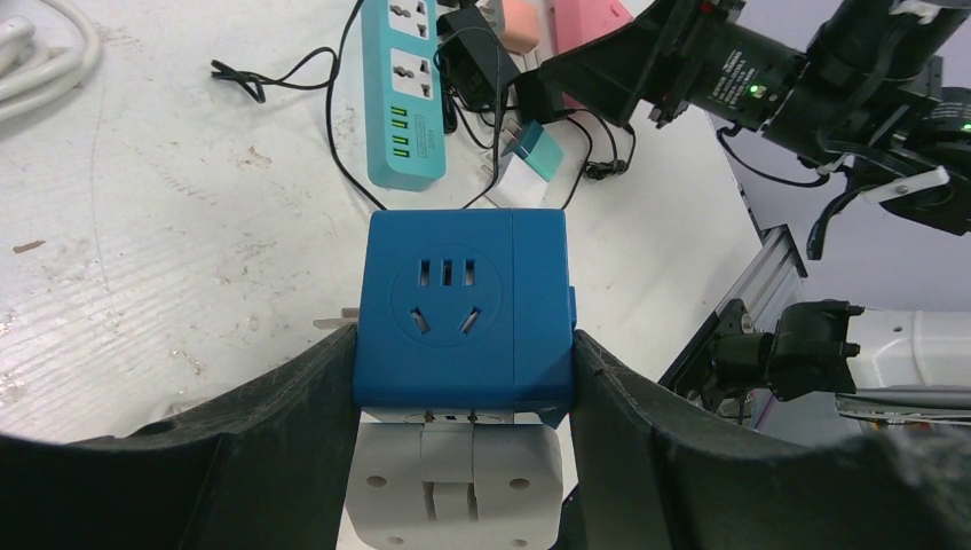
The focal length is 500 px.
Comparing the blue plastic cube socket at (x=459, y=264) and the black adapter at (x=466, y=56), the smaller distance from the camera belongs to the blue plastic cube socket.
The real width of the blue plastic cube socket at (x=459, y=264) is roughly 5.8 centimeters.
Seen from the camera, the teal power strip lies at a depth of 35.7 centimeters.
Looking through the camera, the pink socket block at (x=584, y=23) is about 48.0 centimeters away.
